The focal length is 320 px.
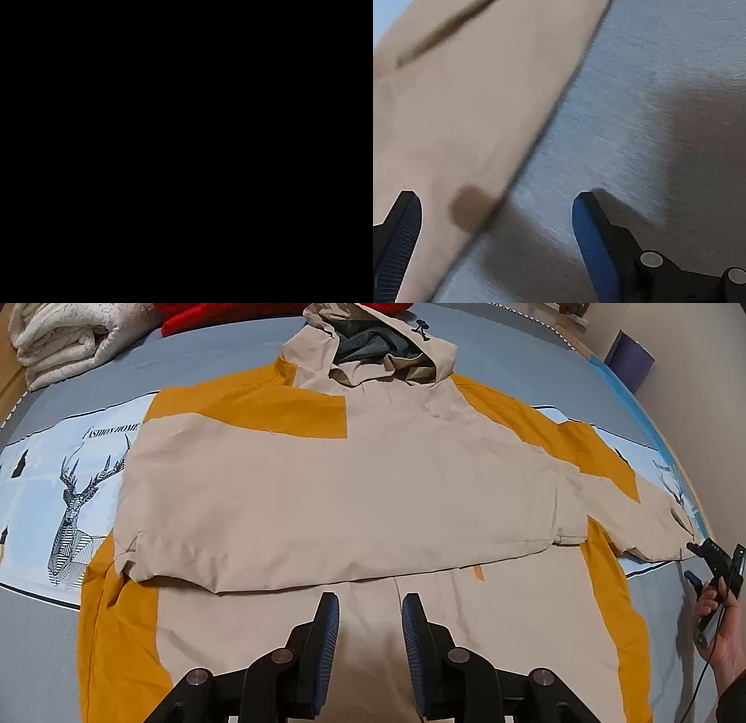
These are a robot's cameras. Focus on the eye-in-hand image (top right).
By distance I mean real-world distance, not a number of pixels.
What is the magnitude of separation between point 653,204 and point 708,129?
0.04 metres

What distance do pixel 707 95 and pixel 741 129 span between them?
0.02 metres

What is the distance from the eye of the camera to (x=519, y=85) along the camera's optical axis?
0.15 metres

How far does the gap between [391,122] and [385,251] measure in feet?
0.40

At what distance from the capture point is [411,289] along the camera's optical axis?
13.3 centimetres

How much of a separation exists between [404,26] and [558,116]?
5.55 inches

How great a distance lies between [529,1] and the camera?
6.60 inches

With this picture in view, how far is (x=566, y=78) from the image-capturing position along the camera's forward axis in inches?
5.90

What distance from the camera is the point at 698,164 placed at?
11.9 cm

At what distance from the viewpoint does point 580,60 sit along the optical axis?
15.3cm

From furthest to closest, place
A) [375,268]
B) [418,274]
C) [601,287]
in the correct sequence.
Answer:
[418,274] > [601,287] > [375,268]

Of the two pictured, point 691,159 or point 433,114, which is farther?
point 433,114

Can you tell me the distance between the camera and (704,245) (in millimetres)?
108

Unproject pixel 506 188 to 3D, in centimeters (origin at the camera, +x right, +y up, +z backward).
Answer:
(-2.4, -1.7, -14.2)

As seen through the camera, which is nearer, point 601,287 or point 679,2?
point 601,287

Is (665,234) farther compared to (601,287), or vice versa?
(665,234)

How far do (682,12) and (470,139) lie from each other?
0.417ft

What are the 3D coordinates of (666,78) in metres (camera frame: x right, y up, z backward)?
(0.050, 0.031, -0.137)

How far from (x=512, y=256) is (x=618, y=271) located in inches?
2.55

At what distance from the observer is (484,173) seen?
0.14 meters

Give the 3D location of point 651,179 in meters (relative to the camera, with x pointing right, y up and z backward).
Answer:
(0.038, -0.012, -0.125)

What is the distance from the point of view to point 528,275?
128mm

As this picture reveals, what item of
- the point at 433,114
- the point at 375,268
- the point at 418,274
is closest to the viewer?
the point at 375,268
